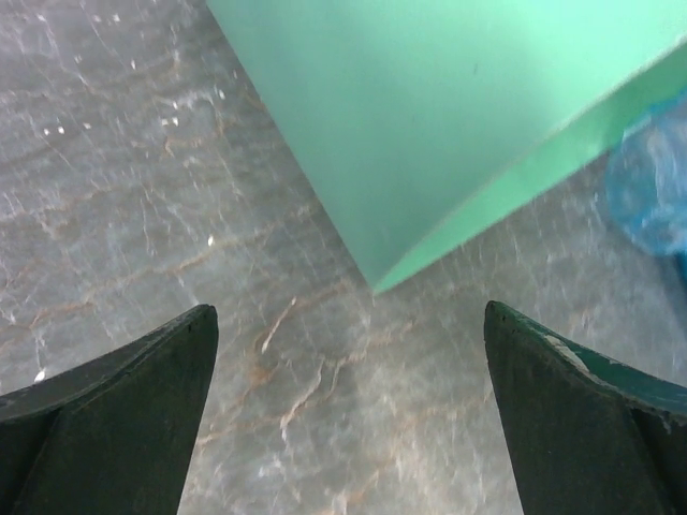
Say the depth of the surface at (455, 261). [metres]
Roughly 0.275 m

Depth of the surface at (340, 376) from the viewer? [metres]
Roughly 0.252 m

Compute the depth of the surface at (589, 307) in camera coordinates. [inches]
Roughly 11.1 in

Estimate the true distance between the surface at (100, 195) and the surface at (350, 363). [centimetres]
Roughly 16.4 cm

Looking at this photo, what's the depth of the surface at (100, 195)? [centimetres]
Roughly 25.5 cm

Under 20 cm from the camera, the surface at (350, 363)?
No

